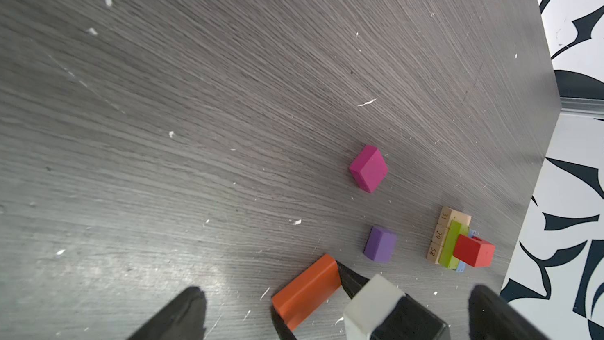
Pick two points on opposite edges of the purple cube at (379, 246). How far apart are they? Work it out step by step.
Real size ≈ 3.4 cm
Opposite edges: (375, 261), (385, 228)
Size in the image = √((385 - 375)² + (261 - 228)²) = 34 px
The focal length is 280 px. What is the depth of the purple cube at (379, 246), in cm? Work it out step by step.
Depth = focal length × real size / size in the image = 280 × 3.4 / 34 = 28.0 cm
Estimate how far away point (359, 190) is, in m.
0.268
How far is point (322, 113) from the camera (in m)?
0.222
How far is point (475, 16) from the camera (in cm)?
35.0
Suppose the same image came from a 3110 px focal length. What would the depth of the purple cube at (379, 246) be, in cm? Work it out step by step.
Depth = focal length × real size / size in the image = 3110 × 3.4 / 34 = 311.0 cm
